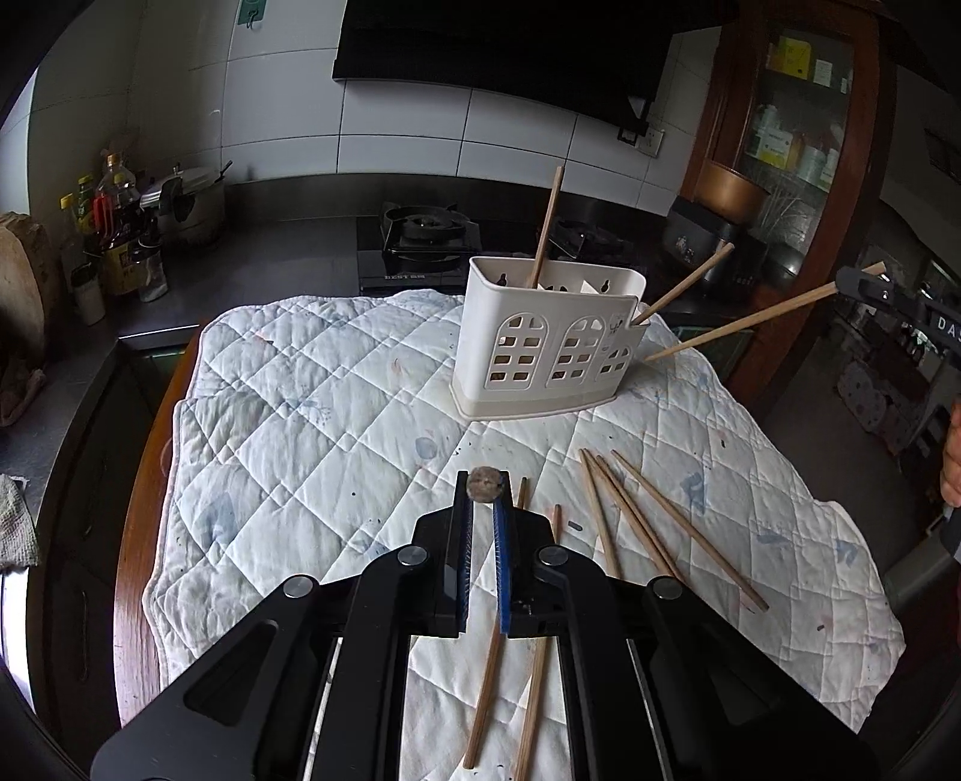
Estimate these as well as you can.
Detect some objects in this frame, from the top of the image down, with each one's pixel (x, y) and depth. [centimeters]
copper pot: [730, 195], 74.4 cm
black gas stove: [425, 247], 70.6 cm
white plastic utensil holder: [567, 343], 32.7 cm
white quilted mat: [313, 436], 31.0 cm

